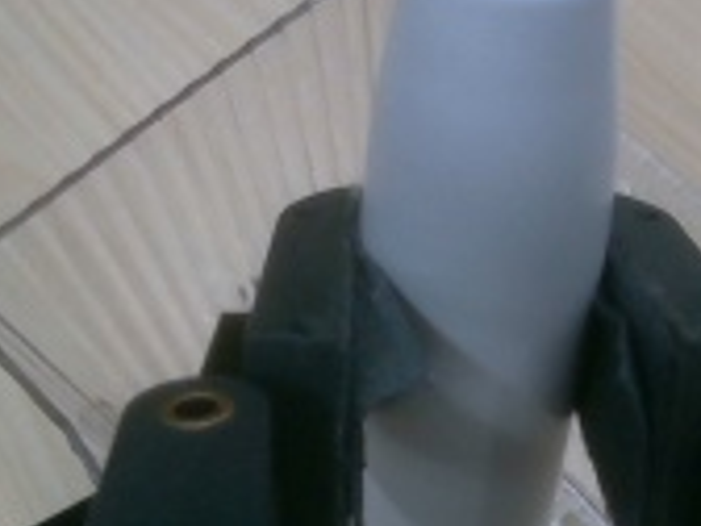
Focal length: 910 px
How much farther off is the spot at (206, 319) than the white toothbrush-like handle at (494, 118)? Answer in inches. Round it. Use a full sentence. Taking the white toothbrush-like handle at (494, 118) as the reference, the spot at (206, 319) is farther away by 5 in.
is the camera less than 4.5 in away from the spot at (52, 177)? No
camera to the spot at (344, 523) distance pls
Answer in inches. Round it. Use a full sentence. Measured from the camera, the spot at (344, 523) is 3 in away.
